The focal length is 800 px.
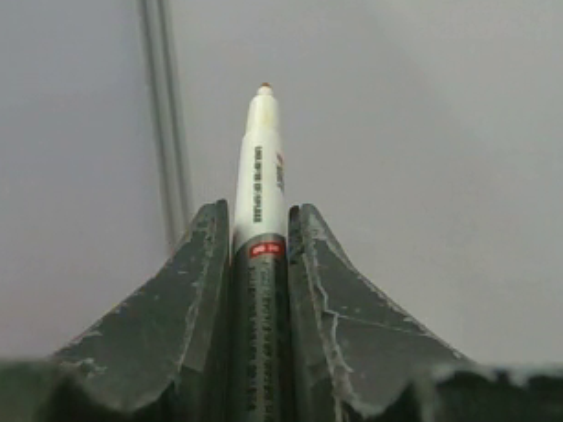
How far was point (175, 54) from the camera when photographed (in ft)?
3.271

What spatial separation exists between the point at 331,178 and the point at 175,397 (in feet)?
2.725

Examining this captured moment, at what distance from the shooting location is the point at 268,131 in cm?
18.2

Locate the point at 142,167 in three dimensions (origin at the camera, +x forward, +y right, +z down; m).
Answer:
(1.043, -0.184, -0.058)

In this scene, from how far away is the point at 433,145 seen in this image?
79.0 centimetres

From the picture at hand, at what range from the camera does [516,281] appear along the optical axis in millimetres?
778

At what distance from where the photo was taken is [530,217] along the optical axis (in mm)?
746

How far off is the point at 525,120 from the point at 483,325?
22.3 centimetres

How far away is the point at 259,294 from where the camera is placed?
122 mm

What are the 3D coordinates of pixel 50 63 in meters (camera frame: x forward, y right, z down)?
(0.910, -0.270, -0.173)

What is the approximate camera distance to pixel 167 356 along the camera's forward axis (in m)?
0.080

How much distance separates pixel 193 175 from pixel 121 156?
0.318 feet

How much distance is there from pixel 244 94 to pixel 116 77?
6.83 inches

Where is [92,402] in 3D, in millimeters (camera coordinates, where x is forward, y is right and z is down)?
(44, -10, 10)

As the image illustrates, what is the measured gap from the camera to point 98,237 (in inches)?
39.78

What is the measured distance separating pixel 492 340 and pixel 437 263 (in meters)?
0.093

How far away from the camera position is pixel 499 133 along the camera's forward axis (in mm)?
738
